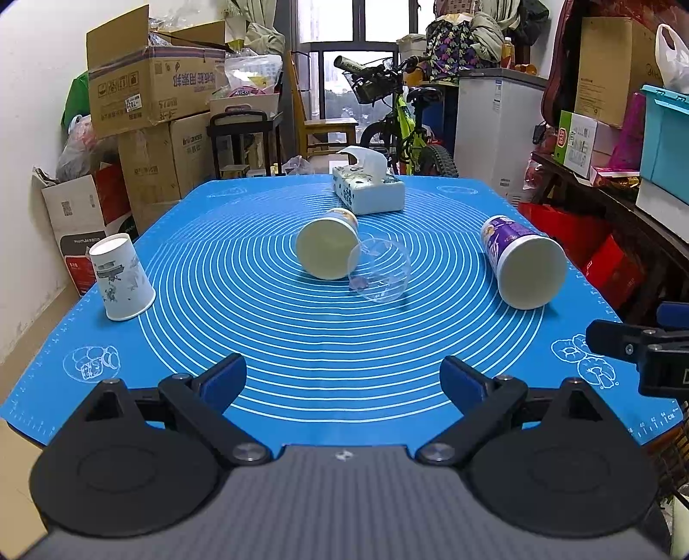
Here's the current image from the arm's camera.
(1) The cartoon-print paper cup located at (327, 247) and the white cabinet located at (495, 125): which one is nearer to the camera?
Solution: The cartoon-print paper cup
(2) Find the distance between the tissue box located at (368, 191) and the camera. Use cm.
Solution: 49.9 centimeters
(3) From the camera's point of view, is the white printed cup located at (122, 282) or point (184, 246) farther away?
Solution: Point (184, 246)
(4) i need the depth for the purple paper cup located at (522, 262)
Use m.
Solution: 0.289 meters
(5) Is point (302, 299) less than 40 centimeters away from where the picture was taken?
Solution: Yep
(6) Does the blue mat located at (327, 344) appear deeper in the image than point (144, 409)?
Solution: Yep
